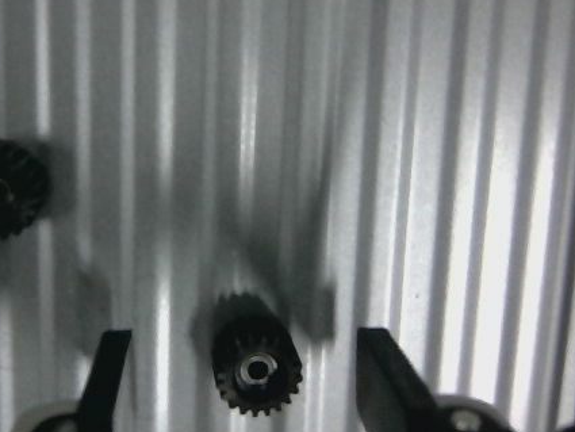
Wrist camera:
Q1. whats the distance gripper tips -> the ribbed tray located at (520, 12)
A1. ~0.111 metres.

